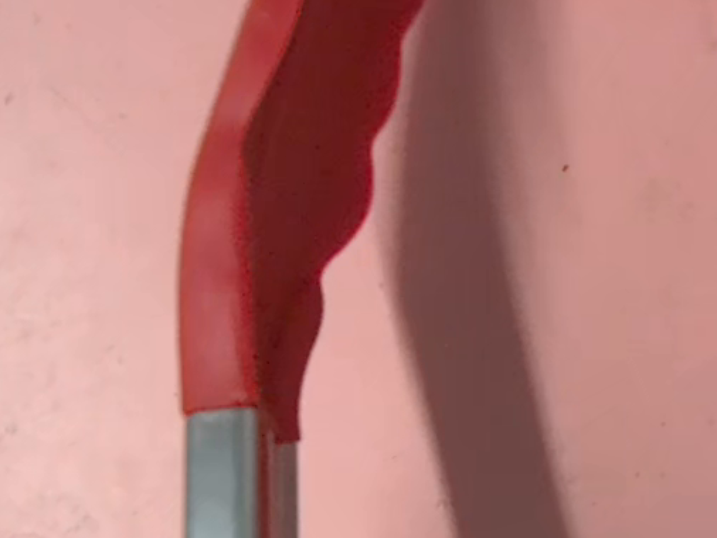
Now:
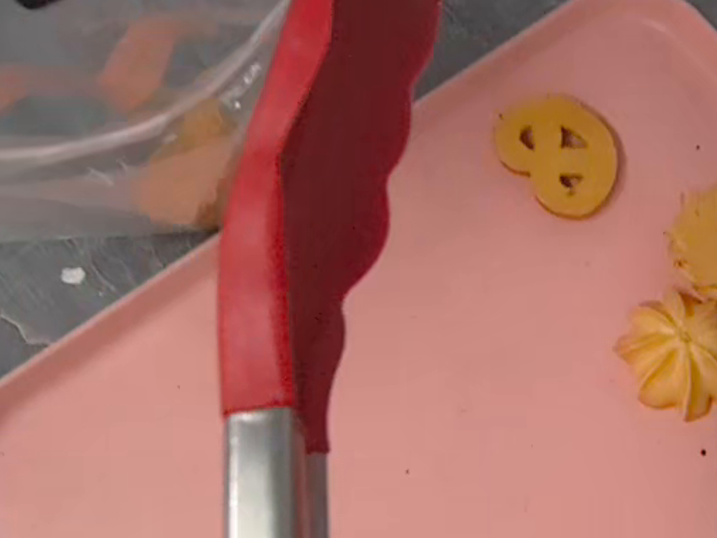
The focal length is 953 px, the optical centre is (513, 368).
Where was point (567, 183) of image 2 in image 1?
out of view
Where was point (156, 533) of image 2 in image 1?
out of view
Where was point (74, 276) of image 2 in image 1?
out of view
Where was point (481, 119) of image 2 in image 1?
out of view
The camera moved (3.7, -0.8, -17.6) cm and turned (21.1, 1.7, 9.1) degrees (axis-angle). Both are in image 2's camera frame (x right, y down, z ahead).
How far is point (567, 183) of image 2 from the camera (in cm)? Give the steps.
Same point in image 1: out of view, so can't triangulate
Depth by eye ≈ 34.2 cm
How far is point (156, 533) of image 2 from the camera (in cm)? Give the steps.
Same point in image 1: out of view, so can't triangulate
Depth by eye ≈ 30.2 cm
